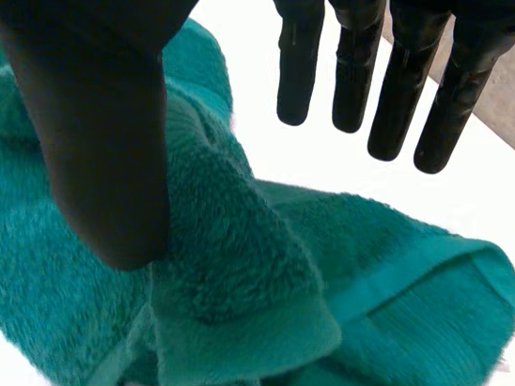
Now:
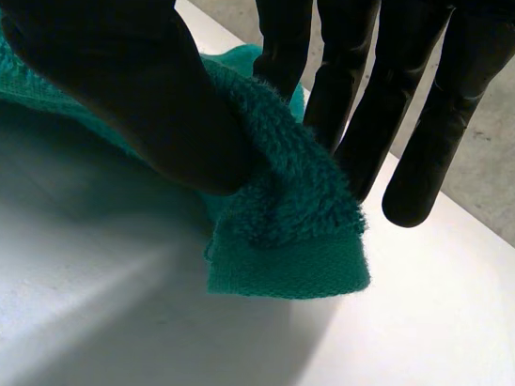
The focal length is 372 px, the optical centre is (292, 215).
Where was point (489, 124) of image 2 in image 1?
out of view
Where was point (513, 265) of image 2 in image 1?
out of view
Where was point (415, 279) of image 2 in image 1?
out of view
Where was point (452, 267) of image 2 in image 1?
out of view
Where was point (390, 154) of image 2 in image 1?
out of view
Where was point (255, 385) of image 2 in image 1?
out of view
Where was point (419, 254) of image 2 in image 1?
out of view
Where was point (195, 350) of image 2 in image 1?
out of view
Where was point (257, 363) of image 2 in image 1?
out of view
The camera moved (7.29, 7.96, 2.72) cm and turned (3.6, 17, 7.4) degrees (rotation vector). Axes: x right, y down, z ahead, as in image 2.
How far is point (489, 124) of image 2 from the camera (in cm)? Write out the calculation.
In image 1: out of view, so can't triangulate
Depth by eye ~ 57.3 cm
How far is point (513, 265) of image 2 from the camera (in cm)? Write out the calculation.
In image 1: out of view, so can't triangulate
Depth by eye ~ 53.2 cm
